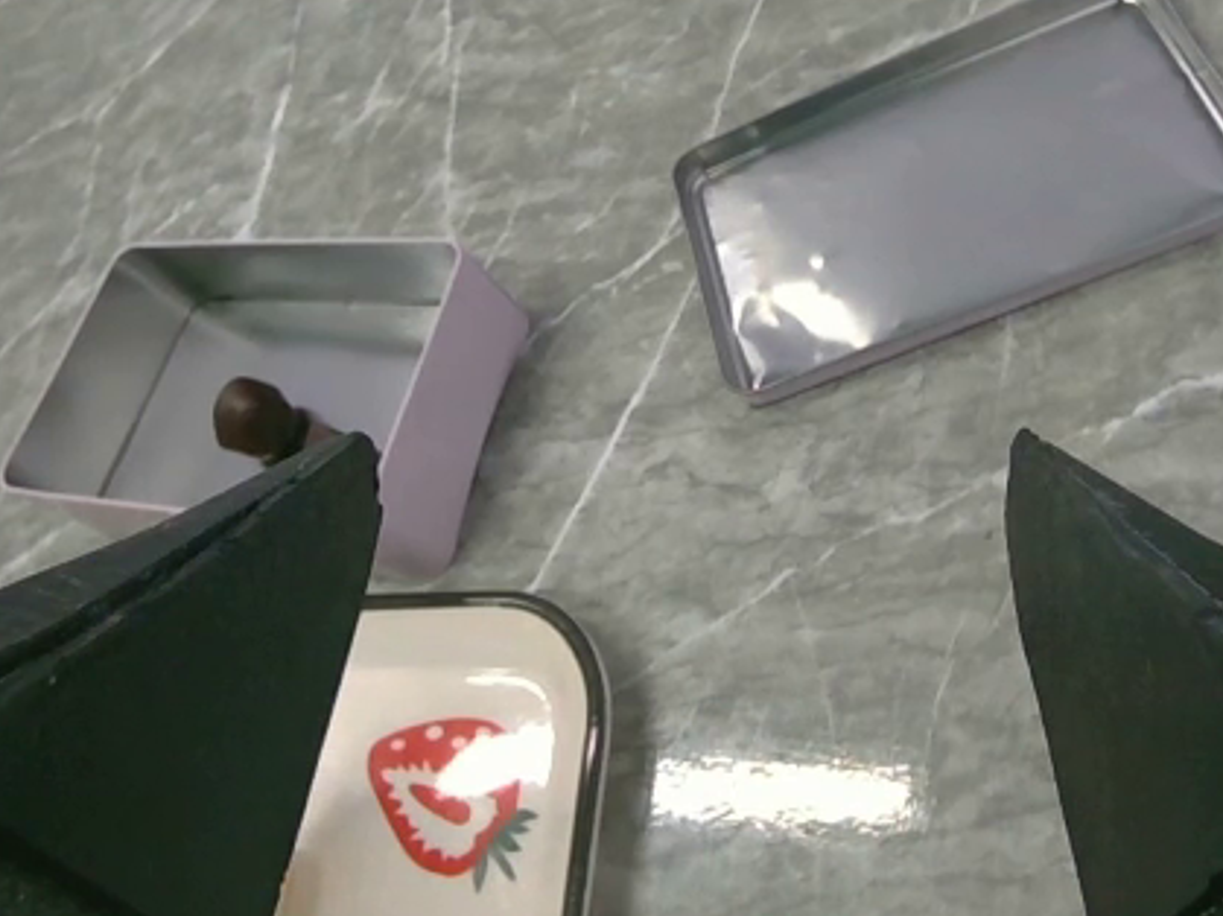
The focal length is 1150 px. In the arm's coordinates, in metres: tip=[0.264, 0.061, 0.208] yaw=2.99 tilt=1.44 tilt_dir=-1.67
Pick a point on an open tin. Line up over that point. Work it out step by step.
Open tin: at (267, 360)
Spot straight below the gripper: (998, 762)
Offset right in the image ≈ -0.294 m
Offset up in the image ≈ 0.184 m
Image right, in the arm's axes = (cos(yaw), sin(yaw)) = (cos(2.99), sin(2.99)) = (-0.989, 0.151)
Image up, in the arm's axes = (-sin(yaw), cos(yaw)) = (-0.151, -0.989)
Move = offset right * image right + offset up * image up = -0.294 * (-0.989, 0.151) + 0.184 * (-0.151, -0.989) = (0.263, -0.226) m
Goal = tip + move = (0.264, 0.061) + (0.263, -0.226) = (0.527, -0.165) m
Distance to move = sqrt(0.263^2 + (-0.226)^2) = 0.347 m
Lined up to begin with (within 0.02 m)? 0.347 >= 0.02, so no
